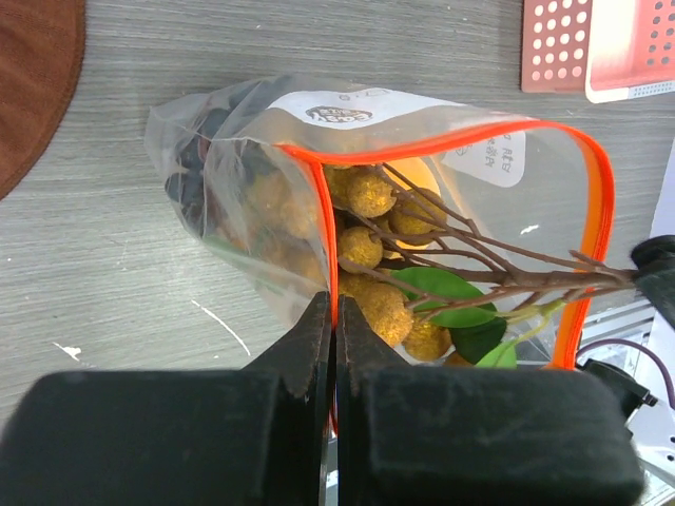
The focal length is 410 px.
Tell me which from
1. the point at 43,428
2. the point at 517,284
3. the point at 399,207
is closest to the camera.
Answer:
the point at 43,428

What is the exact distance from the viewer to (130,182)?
30.6cm

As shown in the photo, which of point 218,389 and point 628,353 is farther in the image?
point 628,353

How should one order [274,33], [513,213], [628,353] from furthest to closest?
1. [628,353]
2. [513,213]
3. [274,33]

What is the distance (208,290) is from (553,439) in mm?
349

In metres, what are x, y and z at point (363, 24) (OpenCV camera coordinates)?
(0.022, -0.197, 0.351)

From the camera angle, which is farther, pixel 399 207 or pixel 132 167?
pixel 132 167

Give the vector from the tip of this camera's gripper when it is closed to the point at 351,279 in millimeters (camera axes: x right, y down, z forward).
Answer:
(8, -6, 29)

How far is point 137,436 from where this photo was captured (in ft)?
0.103

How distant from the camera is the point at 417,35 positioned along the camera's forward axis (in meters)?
0.376

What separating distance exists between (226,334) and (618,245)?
1.909 feet

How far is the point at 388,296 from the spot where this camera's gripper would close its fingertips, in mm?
31

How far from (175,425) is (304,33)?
357 millimetres

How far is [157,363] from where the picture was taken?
1.159ft

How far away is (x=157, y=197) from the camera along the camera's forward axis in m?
0.317

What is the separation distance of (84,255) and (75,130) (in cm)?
9.0

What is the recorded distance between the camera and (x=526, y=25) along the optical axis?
416 mm

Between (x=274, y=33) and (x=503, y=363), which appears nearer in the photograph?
(x=503, y=363)

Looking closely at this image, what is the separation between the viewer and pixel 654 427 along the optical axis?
429 millimetres

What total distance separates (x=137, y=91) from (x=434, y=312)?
0.260 m

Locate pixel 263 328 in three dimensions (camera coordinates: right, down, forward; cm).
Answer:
(-7.0, 6.9, 38.9)

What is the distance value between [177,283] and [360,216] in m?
0.221

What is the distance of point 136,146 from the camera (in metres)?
0.301

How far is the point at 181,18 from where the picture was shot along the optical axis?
0.292 m

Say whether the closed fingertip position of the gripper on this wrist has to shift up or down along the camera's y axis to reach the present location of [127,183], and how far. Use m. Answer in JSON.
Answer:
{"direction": "up", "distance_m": 0.070}

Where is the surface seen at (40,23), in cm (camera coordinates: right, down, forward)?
(-18.6, -14.4, 25.6)

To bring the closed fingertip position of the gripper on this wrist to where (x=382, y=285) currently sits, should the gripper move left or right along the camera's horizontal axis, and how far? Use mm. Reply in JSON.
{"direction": "right", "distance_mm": 21}
